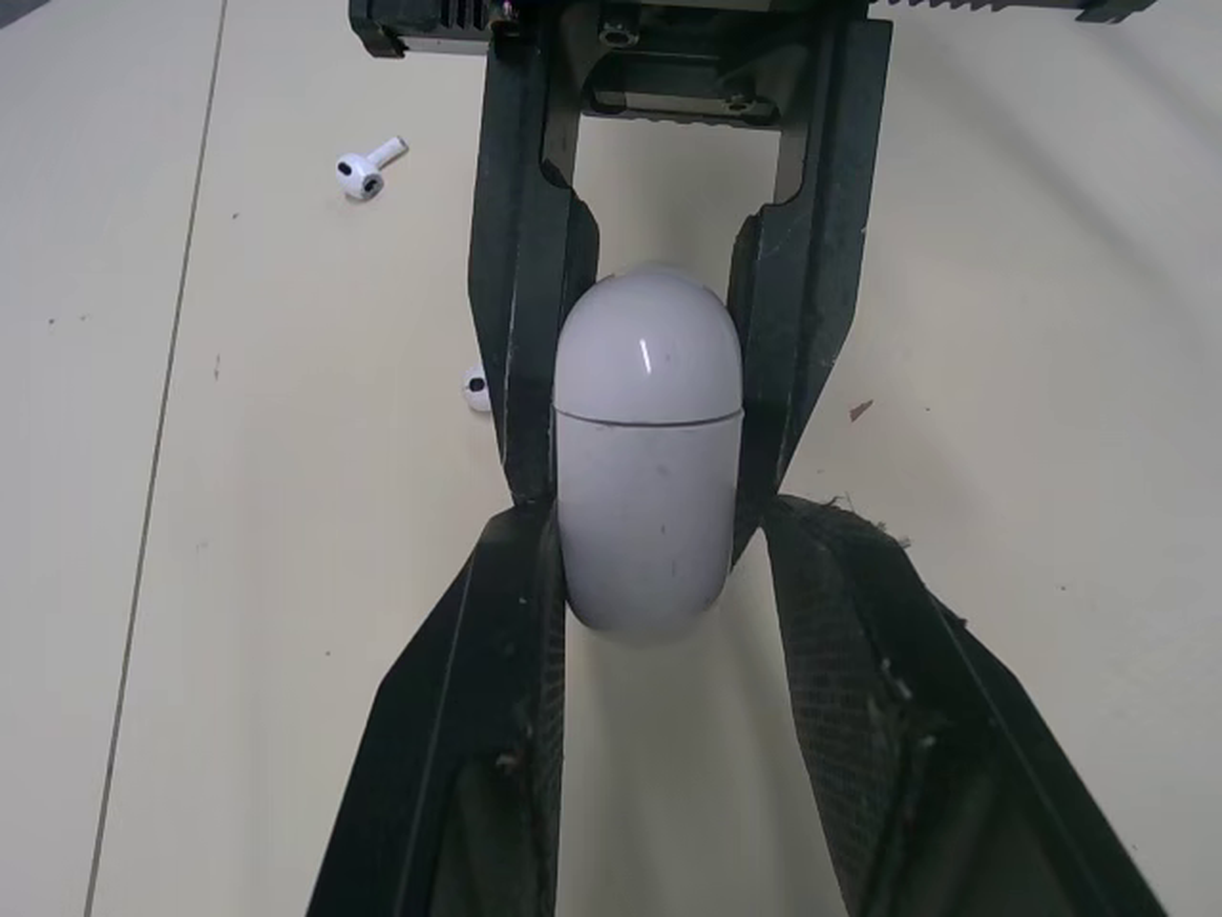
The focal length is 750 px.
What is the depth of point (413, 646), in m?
0.07
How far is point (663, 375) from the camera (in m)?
0.08
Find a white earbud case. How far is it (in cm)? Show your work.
Position in the image: (648, 480)
Endpoints: (649, 270), (649, 633)
Size in the image = 633 - 270 = 363 px
Actual size ≈ 4.3 cm
Depth = focal length × actual size / size in the image = 750 × 4.3 / 363 = 8.9 cm
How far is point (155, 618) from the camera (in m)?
0.23
